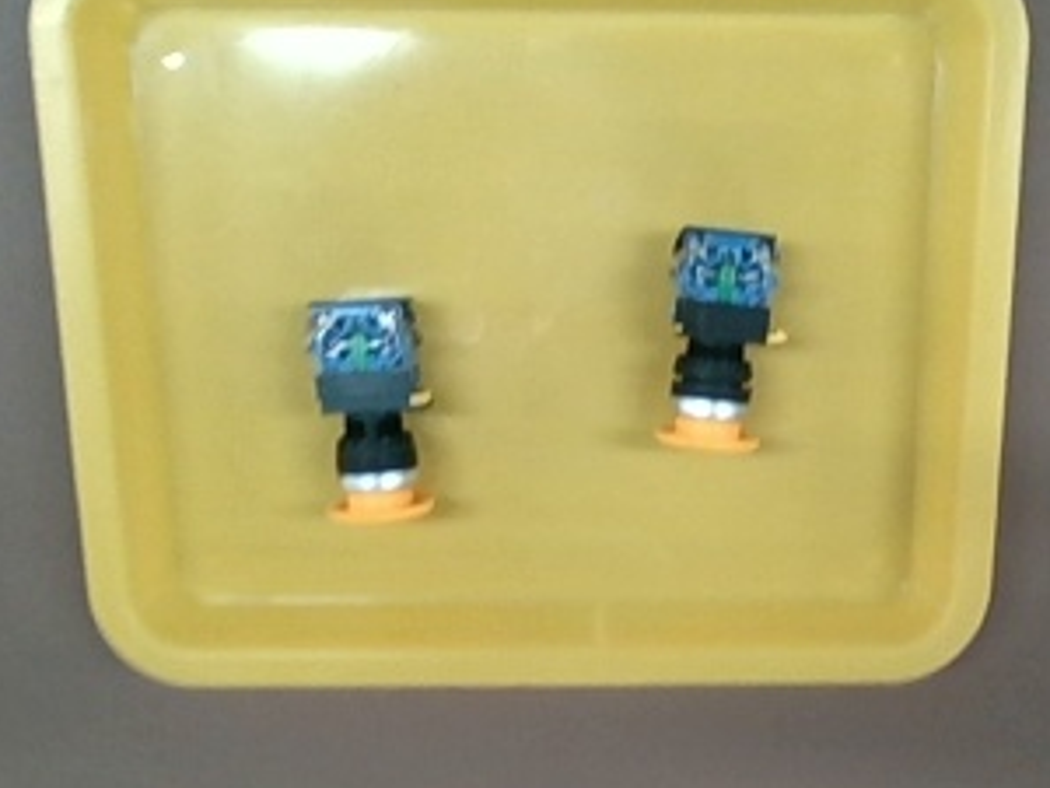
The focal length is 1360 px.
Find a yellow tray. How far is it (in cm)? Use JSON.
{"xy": [481, 124], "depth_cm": 48.5}
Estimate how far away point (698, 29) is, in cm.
48.0
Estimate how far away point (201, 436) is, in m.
0.51
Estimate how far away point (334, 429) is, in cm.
51.2
